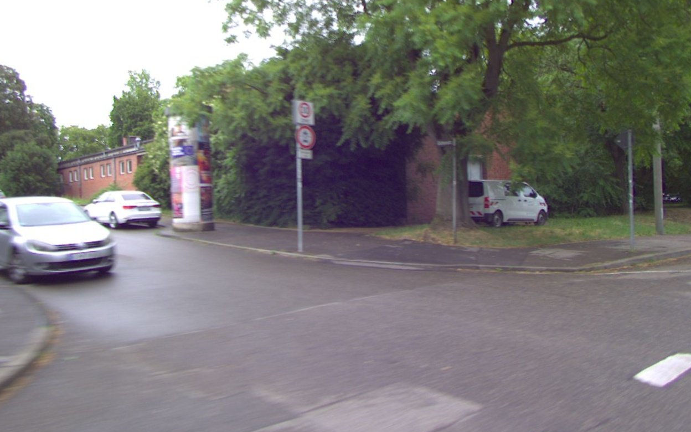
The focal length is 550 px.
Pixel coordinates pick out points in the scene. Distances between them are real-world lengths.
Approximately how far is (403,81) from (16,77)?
65.2m

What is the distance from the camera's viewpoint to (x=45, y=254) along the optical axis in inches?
351

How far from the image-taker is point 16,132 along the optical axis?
6132cm

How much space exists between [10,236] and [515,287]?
8.89 m

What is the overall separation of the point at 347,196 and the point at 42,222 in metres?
12.7

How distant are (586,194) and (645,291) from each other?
2168 cm

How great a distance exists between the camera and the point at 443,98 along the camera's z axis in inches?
501

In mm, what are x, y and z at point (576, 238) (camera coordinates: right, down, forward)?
(7388, 689, 18805)

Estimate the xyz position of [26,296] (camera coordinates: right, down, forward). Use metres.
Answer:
(-4.58, 1.11, 7.48)

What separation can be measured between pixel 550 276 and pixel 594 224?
1393cm

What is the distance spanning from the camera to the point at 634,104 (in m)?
18.9

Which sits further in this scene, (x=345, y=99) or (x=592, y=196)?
(x=592, y=196)

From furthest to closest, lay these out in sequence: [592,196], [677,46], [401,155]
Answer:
1. [592,196]
2. [401,155]
3. [677,46]

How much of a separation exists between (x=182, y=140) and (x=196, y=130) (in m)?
0.56

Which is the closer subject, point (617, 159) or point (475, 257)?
point (475, 257)

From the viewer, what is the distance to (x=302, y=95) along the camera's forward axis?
655 inches

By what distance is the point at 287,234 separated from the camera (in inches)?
667

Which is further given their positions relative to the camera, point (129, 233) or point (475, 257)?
point (129, 233)

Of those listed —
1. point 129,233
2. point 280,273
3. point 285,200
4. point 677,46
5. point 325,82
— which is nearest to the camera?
point 280,273

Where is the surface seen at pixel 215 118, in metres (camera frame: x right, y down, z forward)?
(-3.84, -2.76, 15.78)

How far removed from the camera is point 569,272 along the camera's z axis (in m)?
11.5

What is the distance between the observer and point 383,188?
21919 mm

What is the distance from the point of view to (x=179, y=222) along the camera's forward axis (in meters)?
18.1
